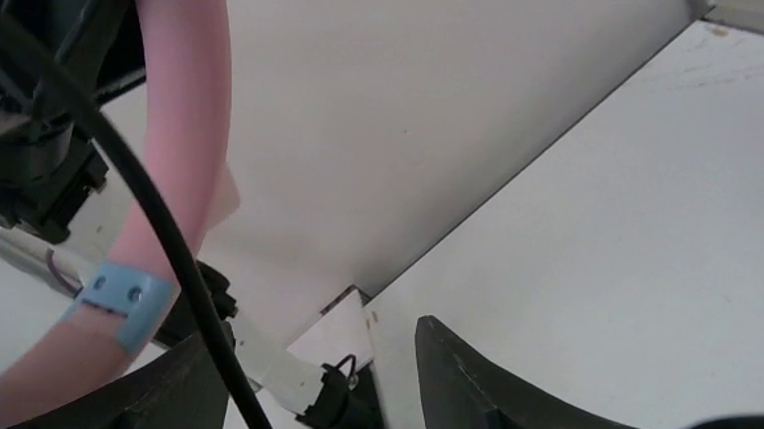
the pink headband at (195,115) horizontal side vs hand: left
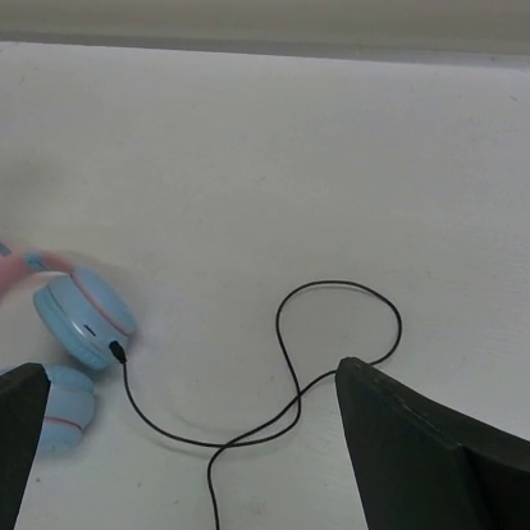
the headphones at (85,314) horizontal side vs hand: left
